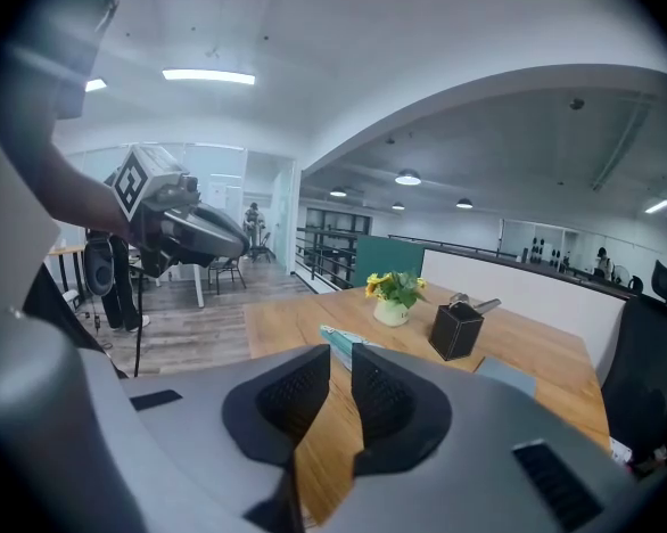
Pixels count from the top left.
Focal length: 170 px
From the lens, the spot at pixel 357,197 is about 487 cm away.
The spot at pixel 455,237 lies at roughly 418 cm from the camera.
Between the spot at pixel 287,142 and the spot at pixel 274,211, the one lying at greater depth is the spot at pixel 274,211.
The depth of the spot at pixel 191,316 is 165 cm.
